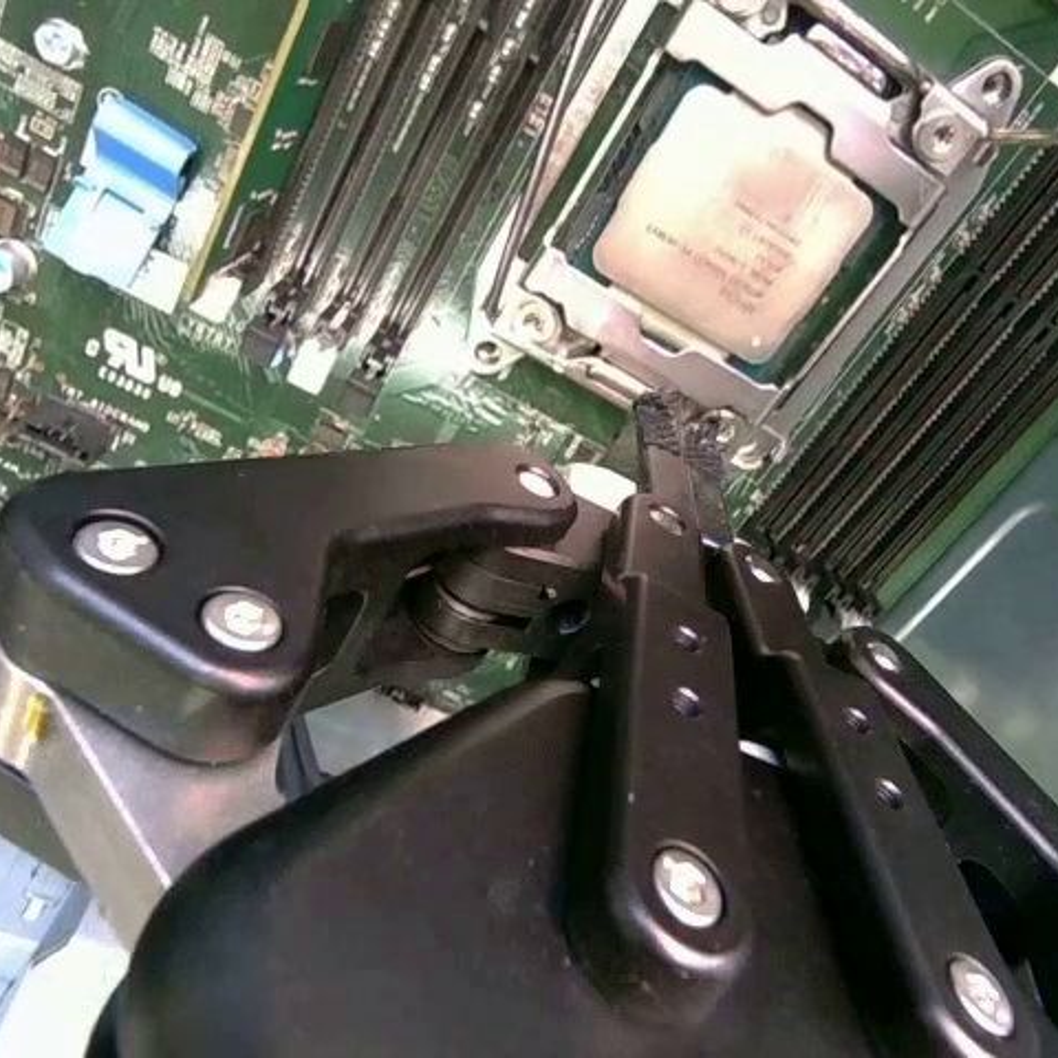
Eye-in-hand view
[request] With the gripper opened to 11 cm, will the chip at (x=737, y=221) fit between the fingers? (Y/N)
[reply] Y
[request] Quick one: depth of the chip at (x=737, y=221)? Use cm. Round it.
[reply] 16 cm
